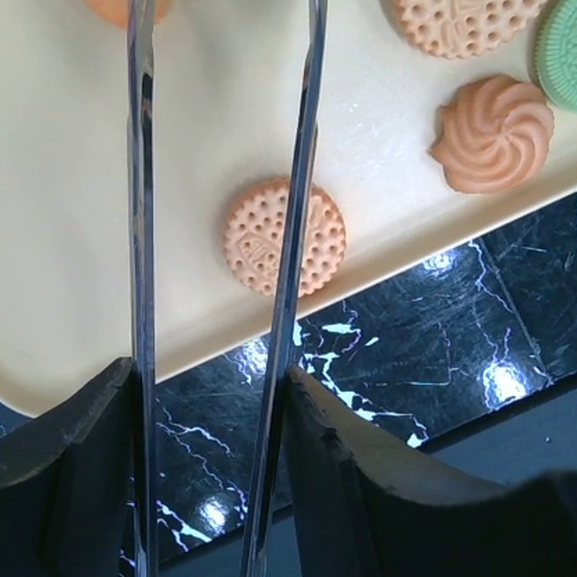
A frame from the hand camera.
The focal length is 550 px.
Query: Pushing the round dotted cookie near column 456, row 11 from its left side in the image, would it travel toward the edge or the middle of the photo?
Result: The edge.
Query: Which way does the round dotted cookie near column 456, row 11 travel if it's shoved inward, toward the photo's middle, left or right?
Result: Left.
